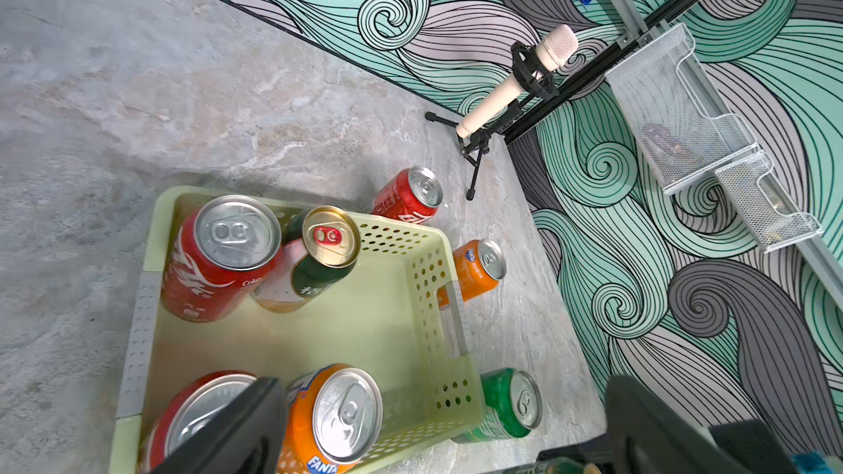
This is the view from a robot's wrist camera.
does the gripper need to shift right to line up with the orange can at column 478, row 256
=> Yes.
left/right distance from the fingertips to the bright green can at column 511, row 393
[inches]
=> Right: 2.8 in.
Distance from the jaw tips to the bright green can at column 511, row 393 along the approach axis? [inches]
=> 6.5 in.
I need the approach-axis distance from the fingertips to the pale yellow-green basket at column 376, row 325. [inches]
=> 9.2 in.
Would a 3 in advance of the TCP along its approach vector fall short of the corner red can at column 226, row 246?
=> Yes.
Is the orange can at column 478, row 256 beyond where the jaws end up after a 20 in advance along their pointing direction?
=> No.
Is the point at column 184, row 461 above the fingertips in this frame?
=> No.
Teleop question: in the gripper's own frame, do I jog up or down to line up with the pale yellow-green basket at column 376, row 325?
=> Down.
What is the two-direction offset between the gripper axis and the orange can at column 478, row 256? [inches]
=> Right: 1.7 in / down: 6.1 in.
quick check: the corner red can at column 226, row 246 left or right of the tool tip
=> Left.
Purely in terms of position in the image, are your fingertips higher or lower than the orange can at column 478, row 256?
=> Lower.
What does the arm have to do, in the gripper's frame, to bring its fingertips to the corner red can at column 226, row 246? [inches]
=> Left: 5.8 in / down: 1.5 in / forward: 5.0 in.
